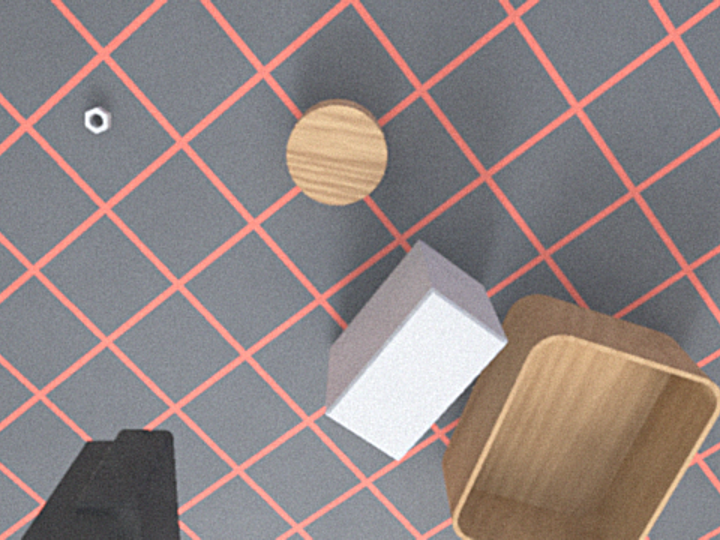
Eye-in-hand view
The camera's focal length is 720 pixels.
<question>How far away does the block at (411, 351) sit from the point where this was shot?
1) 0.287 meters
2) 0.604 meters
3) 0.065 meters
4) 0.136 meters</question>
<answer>1</answer>
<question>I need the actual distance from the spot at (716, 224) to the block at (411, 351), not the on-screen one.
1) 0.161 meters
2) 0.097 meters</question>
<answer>1</answer>
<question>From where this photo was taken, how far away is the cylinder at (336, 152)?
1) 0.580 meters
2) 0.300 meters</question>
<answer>2</answer>
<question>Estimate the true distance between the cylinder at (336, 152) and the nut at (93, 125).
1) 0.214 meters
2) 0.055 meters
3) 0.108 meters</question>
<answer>3</answer>
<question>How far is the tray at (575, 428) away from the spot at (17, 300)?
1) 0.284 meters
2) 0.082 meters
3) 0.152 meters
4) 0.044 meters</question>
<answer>1</answer>
